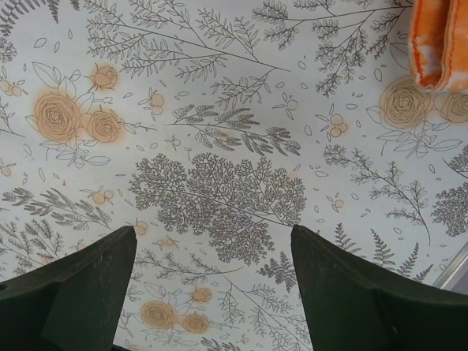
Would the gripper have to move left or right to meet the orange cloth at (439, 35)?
right
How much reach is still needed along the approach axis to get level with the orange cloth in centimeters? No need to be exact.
10
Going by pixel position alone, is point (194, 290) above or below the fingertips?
below
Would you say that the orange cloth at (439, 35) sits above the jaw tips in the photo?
yes
